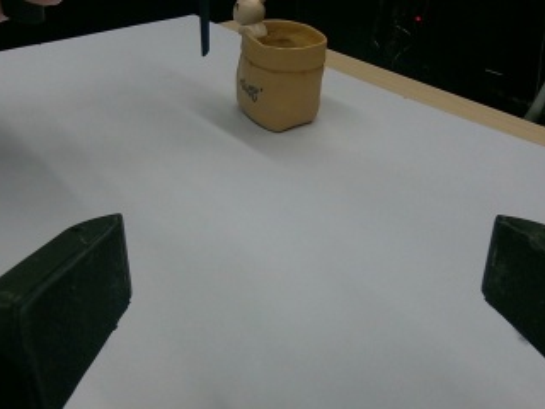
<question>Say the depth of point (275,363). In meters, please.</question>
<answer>0.176 meters</answer>
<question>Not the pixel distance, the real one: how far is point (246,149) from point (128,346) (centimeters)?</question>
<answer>18.6 centimeters</answer>
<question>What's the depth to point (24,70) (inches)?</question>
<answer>16.6 inches</answer>
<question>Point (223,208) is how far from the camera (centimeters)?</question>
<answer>25.8 centimeters</answer>
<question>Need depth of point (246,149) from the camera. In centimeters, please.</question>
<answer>31.6 centimeters</answer>
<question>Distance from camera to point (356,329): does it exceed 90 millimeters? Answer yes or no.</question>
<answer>Yes</answer>
